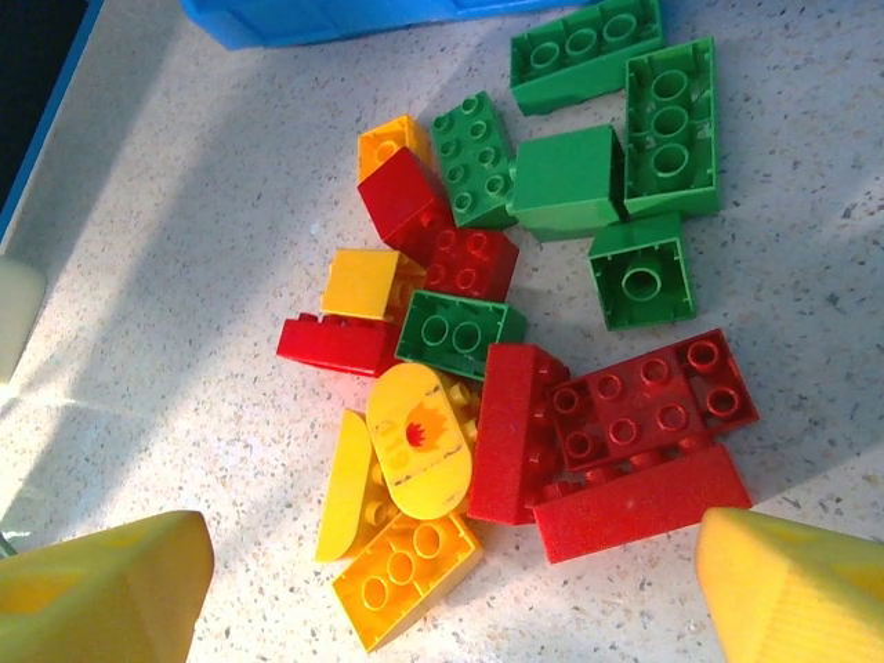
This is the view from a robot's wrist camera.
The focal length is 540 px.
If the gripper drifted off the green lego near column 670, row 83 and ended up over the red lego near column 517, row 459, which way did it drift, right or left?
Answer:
left
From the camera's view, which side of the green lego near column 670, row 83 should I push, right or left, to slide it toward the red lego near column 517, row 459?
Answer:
right
